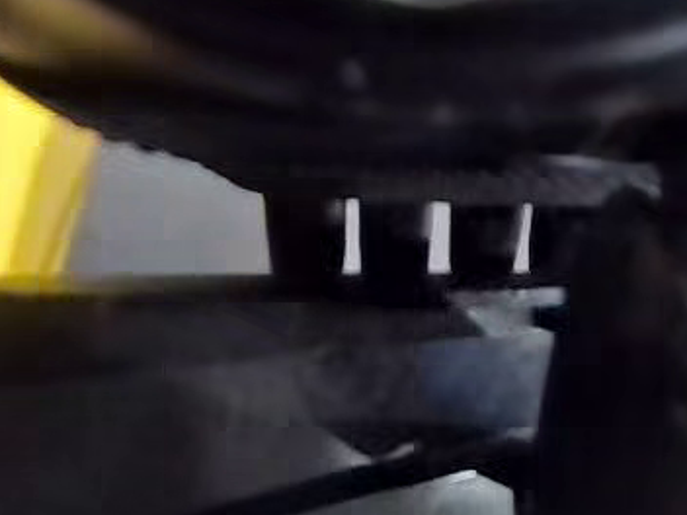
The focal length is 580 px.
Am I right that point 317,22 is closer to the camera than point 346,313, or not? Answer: Yep
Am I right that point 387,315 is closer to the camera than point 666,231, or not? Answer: Nope
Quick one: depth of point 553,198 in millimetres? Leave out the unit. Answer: 66
